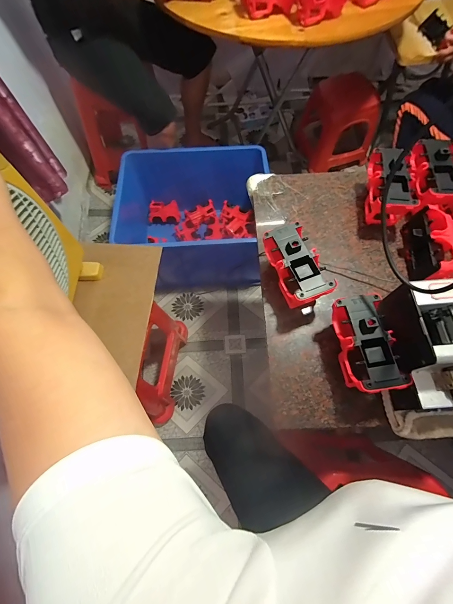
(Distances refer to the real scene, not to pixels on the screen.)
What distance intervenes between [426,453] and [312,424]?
2.978 feet

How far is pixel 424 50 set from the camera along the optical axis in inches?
42.96

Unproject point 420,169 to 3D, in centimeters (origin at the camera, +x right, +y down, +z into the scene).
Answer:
(42.0, -28.8, 60.3)

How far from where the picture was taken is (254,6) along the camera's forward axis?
2.720ft

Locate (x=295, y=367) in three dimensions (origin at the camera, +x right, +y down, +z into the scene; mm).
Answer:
(129, 122, 518)

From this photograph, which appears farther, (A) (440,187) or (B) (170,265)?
(B) (170,265)

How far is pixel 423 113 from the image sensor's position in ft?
3.893

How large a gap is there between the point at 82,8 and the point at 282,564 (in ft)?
4.807

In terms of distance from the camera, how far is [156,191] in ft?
4.663

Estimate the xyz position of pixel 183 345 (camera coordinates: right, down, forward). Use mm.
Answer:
(-183, 187, 1192)

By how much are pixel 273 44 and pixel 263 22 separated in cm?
5.8

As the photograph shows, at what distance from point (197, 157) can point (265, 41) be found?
0.552 metres

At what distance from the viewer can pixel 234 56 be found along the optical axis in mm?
1756

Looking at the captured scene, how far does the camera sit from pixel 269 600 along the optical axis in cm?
13.0

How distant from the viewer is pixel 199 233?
1439mm

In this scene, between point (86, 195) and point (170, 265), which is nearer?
point (170, 265)

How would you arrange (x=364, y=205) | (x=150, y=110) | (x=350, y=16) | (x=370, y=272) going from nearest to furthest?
(x=370, y=272) < (x=364, y=205) < (x=350, y=16) < (x=150, y=110)

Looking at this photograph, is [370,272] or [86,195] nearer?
[370,272]

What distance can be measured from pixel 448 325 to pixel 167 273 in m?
0.984

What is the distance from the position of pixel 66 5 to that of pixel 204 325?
1208 mm

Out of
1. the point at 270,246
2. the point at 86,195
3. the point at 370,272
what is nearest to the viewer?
the point at 270,246

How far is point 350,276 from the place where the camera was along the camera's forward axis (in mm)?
591

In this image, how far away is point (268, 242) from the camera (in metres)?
0.528
